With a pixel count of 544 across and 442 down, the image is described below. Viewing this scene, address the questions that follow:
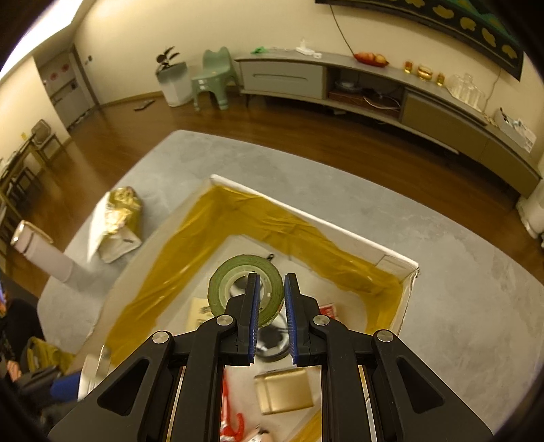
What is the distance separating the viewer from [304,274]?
0.267 metres

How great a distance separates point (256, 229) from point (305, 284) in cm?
9.4

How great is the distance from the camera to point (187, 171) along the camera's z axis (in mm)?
419

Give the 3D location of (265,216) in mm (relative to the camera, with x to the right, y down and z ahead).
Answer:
(-4, -10, 215)

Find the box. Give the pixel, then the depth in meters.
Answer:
(305, 218), 0.178 meters

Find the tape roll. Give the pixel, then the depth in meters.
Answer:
(234, 282), 0.131 meters

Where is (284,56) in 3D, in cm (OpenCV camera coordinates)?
(9.8, -106.9, 101.4)

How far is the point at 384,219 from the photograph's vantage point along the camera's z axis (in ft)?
0.991

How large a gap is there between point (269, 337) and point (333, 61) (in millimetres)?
1364

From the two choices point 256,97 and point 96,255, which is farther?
point 256,97

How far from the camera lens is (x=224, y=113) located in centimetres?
151.7

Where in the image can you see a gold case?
(284,391)

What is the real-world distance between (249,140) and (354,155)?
0.644m

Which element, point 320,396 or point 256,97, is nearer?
point 320,396

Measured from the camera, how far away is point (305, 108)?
1.419 metres

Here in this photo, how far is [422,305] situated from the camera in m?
0.219

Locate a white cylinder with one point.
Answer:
[44, 255]

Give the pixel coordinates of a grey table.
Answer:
(459, 289)

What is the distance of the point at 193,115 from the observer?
5.228 ft

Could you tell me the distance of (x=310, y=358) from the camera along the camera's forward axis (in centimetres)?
6.5

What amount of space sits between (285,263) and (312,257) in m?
0.055

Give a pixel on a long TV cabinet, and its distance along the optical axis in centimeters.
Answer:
(425, 102), 73.9 centimeters

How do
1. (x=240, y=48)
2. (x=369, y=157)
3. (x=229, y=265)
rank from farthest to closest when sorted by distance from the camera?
1. (x=240, y=48)
2. (x=369, y=157)
3. (x=229, y=265)
